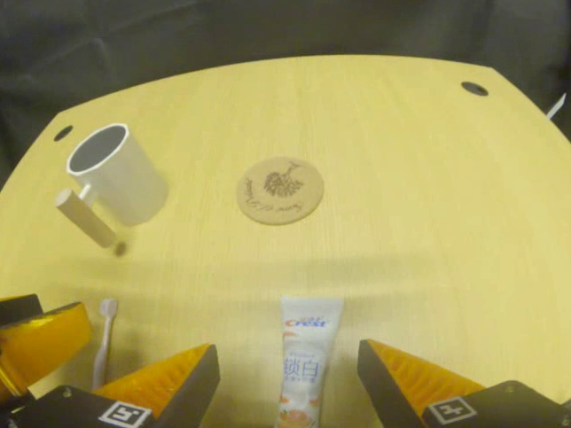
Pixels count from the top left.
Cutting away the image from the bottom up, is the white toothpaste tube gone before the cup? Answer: yes
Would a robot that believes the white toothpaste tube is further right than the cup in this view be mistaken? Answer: no
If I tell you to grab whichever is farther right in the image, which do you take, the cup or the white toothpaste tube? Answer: the white toothpaste tube
